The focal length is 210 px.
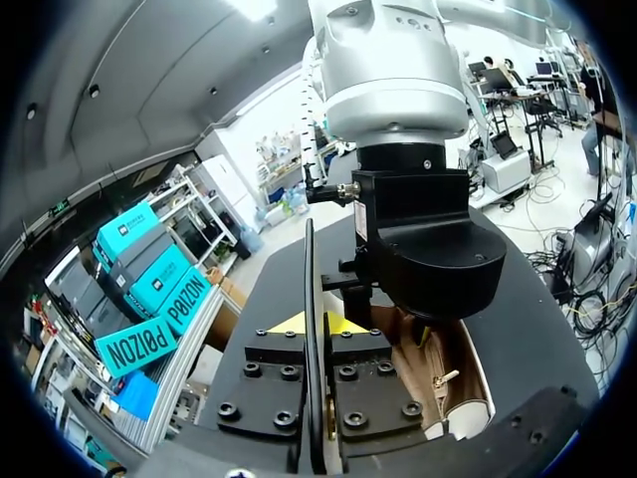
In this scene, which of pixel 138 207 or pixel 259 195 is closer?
pixel 138 207

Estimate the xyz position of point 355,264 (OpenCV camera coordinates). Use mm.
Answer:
(27, 20, 150)

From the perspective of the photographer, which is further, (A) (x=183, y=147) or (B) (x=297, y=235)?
(A) (x=183, y=147)

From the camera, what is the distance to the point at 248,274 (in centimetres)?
305.7

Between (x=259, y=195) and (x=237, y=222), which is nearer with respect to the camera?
(x=237, y=222)

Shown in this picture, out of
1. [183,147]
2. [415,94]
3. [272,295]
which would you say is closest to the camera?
[415,94]

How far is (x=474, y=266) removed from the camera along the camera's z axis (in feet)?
0.225

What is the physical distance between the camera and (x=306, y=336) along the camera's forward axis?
0.277 feet

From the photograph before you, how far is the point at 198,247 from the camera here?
119.21 inches

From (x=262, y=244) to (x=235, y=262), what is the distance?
0.696 metres

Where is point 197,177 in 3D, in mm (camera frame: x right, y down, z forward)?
(-2382, -1174, 3559)

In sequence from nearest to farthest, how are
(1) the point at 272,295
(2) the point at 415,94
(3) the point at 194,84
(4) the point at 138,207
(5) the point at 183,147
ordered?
(2) the point at 415,94, (1) the point at 272,295, (4) the point at 138,207, (3) the point at 194,84, (5) the point at 183,147

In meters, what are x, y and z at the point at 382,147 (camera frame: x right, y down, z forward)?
(0.037, -0.051, 0.109)

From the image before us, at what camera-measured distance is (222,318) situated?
100.5 centimetres

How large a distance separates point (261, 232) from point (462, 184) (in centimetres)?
444.0

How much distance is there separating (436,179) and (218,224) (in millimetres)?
3903

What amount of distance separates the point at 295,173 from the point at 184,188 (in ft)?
8.100

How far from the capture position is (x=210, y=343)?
1009 mm

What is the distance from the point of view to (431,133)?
9.6 cm

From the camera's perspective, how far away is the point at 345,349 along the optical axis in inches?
2.97

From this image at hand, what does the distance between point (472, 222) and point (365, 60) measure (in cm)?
11.6

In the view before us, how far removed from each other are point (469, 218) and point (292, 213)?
13.324 feet

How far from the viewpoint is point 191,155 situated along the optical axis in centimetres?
428.7
